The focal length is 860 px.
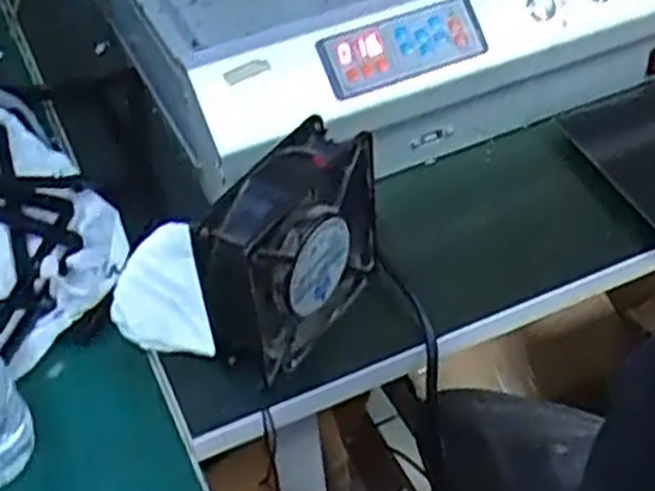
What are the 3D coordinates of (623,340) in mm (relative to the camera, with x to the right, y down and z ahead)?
(367, 118, 1081)

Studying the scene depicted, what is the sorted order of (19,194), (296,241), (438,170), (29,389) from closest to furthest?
(296,241)
(29,389)
(19,194)
(438,170)

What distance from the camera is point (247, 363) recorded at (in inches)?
20.06

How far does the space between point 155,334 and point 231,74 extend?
0.556ft

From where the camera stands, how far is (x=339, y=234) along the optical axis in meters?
0.49

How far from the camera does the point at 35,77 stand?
86.5cm

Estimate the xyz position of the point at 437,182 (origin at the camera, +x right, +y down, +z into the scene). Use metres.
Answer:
(0.081, -0.046, 0.634)

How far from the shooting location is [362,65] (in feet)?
1.82

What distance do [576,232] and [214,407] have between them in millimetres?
265

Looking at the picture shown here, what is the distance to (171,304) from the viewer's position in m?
0.54

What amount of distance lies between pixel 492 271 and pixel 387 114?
0.13 meters

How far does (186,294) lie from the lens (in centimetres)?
53.9

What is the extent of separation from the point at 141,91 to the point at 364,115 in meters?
0.23

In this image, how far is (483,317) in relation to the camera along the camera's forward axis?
0.53 meters

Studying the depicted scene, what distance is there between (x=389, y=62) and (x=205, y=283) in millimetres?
202

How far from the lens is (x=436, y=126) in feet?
2.00

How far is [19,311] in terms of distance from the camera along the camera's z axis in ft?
1.76

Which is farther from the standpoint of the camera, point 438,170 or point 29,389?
point 438,170

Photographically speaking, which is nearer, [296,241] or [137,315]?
[296,241]

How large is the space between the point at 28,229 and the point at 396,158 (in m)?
0.26

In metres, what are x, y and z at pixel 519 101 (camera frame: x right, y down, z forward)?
(0.138, -0.104, 0.624)

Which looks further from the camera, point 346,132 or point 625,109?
point 625,109

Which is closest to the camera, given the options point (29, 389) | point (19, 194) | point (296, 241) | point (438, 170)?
point (296, 241)
